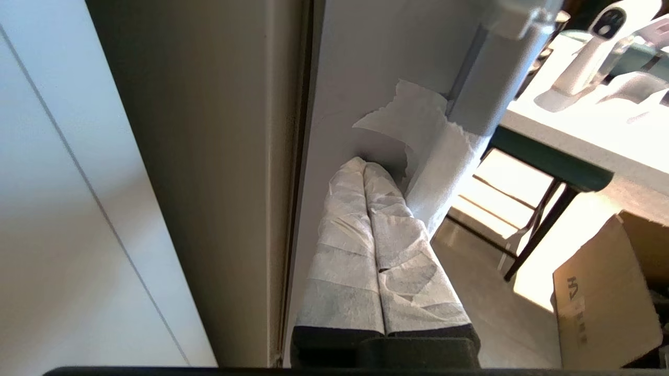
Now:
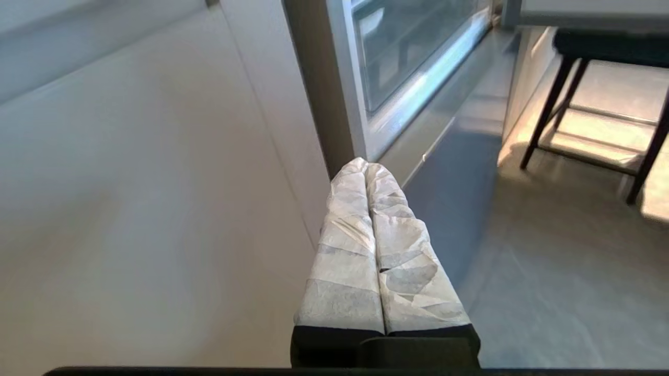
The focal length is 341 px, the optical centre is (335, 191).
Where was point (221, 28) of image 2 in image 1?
out of view
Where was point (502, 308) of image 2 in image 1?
out of view
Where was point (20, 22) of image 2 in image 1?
out of view
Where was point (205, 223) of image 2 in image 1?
out of view
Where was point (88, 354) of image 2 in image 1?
out of view
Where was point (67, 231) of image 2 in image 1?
out of view
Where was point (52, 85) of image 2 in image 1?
out of view
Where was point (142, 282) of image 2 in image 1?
out of view
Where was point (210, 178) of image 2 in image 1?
out of view
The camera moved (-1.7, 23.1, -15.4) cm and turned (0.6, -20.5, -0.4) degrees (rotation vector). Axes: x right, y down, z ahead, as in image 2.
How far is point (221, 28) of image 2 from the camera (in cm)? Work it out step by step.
Same point in image 1: out of view, so can't triangulate
Estimated depth ≈ 24.9 cm
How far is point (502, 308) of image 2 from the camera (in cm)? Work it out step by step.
Same point in image 1: out of view, so can't triangulate
Estimated depth ≈ 109.1 cm
